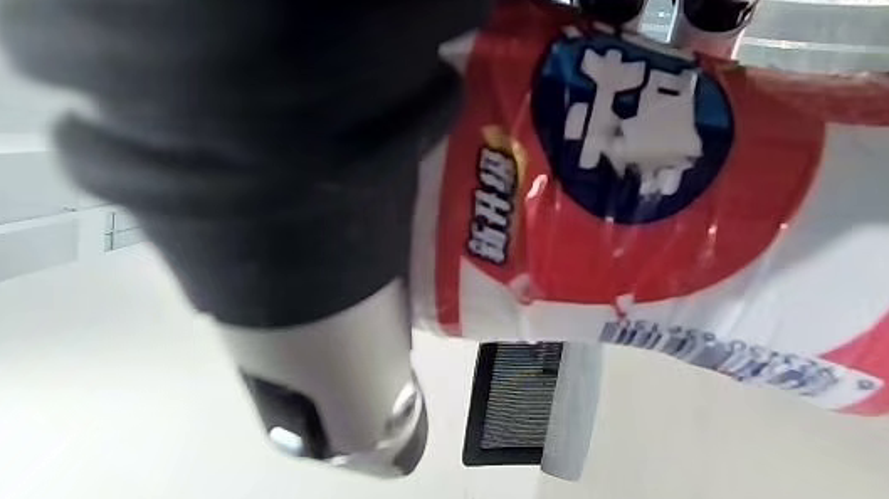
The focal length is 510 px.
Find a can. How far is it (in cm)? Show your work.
Location: (800, 234)
Opposite edges: (686, 362), (743, 68)
Apparent size = √((743 − 686)² + (362 − 68)²) = 299 px
Real size ≈ 5.3 cm
Distance = focal length × real size ÷ apparent size = 510 × 5.3 ÷ 299 = 9.0 cm
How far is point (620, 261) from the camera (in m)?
0.081
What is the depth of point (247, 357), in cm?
6.7
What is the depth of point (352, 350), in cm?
6.9
